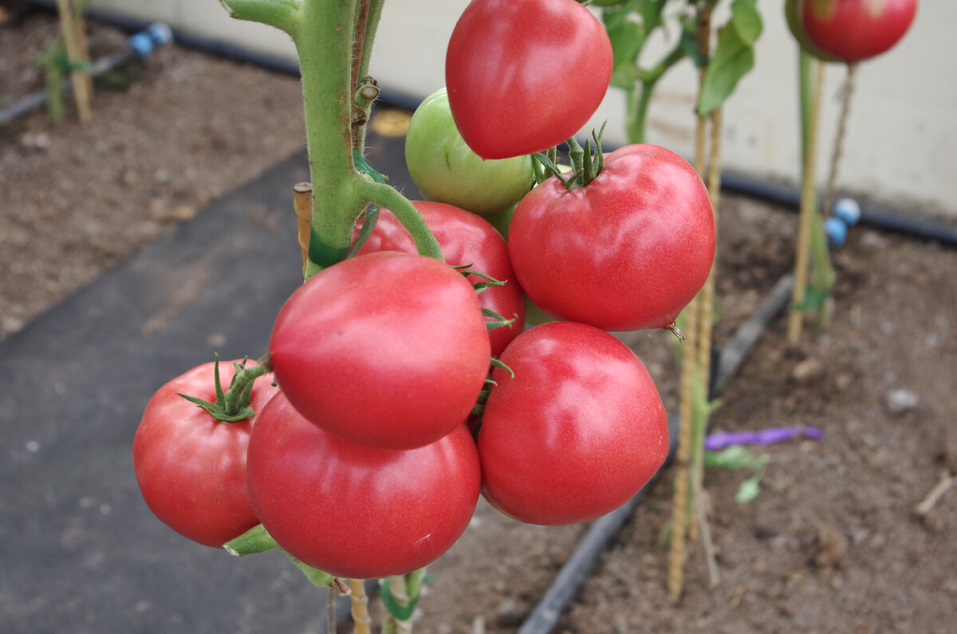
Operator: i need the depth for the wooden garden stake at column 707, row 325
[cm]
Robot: 98.9 cm
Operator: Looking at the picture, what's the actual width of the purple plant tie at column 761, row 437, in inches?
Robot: 0.6 in
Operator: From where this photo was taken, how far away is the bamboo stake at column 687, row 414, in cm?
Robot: 98.8 cm
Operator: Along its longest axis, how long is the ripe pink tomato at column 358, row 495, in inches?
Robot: 4.0 in
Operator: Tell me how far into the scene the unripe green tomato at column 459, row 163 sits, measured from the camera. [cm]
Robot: 63.4 cm
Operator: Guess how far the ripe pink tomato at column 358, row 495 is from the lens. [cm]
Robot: 57.0 cm
